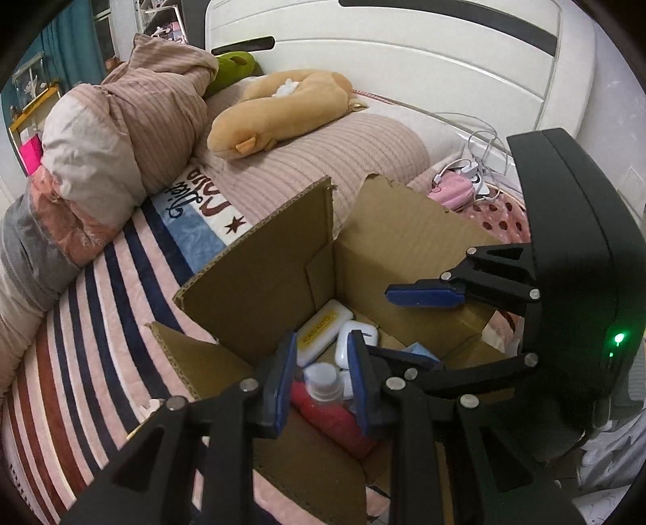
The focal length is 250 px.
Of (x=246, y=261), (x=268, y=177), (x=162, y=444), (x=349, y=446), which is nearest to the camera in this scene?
(x=162, y=444)

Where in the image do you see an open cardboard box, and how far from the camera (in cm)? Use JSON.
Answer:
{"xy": [404, 242], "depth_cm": 18.0}

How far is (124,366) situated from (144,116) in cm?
44.0

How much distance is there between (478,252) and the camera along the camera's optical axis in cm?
14.4

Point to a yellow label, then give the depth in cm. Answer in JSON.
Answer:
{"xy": [321, 333], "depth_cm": 25.9}

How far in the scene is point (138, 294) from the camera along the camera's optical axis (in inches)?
12.92

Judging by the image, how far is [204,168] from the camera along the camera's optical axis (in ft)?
1.615

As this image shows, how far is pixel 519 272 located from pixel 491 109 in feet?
1.492

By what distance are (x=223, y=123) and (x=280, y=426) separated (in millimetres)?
441

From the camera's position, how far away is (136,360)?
26.3 centimetres

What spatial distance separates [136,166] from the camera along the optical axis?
35.4 cm

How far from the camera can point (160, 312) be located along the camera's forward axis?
30.9 cm

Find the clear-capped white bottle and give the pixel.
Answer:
(323, 382)

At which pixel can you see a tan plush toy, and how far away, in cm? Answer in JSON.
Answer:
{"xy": [279, 111], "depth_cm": 34.6}

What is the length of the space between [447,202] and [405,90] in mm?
330

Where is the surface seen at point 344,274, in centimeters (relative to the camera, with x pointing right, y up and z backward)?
(2.2, -0.1, -24.3)

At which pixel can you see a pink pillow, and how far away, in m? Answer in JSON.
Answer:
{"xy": [343, 158], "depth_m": 0.322}

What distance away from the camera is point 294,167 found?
32.9 centimetres

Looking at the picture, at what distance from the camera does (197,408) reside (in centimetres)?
6.9

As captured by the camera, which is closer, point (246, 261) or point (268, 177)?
point (246, 261)

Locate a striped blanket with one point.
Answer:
(81, 343)

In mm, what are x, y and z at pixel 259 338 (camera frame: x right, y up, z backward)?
(-57, -58, -212)

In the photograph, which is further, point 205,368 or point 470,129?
point 470,129
